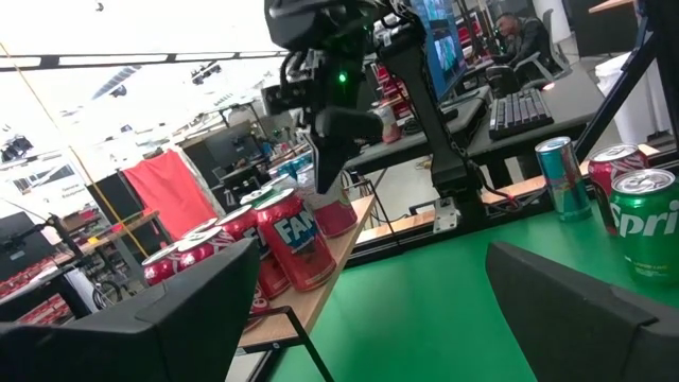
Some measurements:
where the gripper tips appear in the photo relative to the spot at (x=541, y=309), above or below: above
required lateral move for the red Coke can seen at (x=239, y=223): left
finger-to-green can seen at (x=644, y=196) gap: 15.5 inches
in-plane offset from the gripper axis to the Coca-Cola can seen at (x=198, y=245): 6.7 inches to the left, 5.0 inches down
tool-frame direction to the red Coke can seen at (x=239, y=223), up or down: down
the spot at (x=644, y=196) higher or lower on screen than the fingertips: higher
